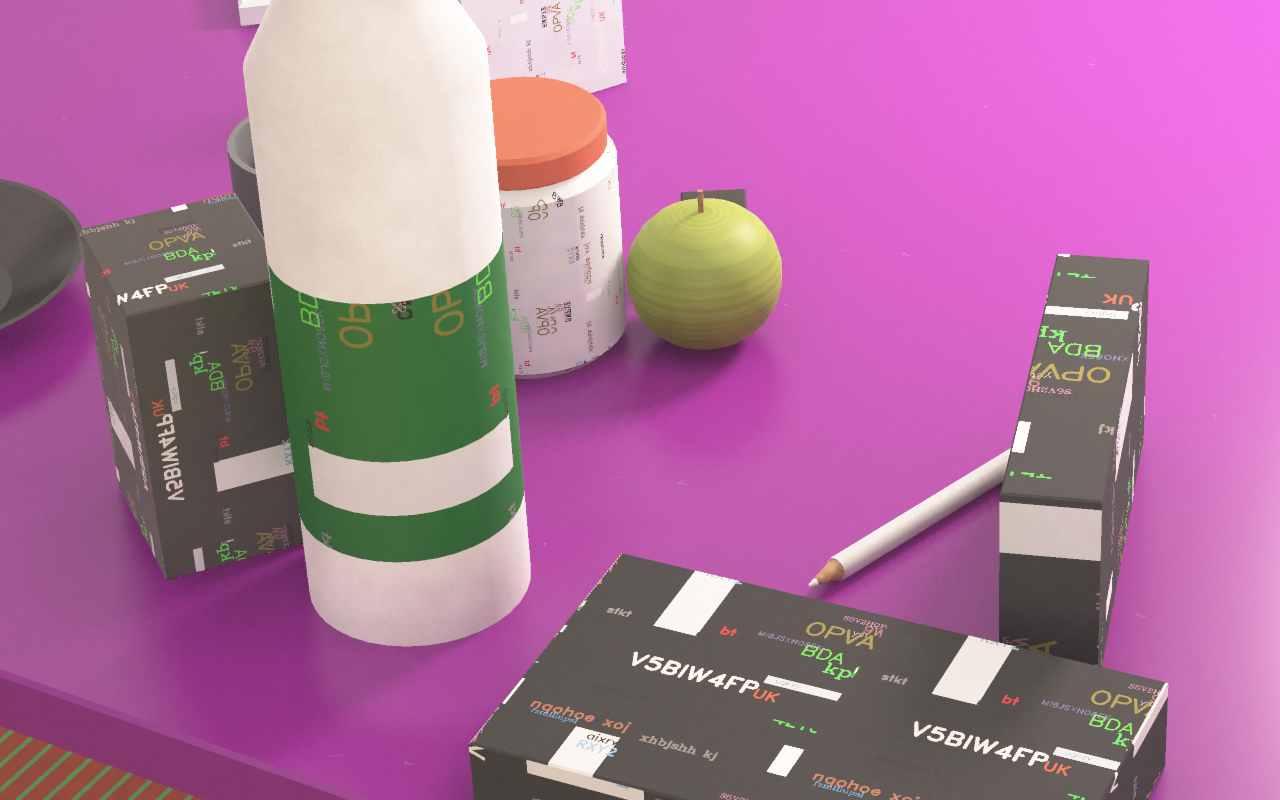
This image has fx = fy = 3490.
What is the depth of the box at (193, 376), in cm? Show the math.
True size ≈ 14.3 cm
Edges: (167, 209), (224, 564)
Size in the image = √((224 − 167)² + (564 − 209)²) = 360 px
Distance = focal length × true size ÷ size in the image = 3490 × 14.3 ÷ 360 = 138.6 cm
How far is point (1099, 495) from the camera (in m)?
1.255
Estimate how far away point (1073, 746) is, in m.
1.212
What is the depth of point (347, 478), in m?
1.308
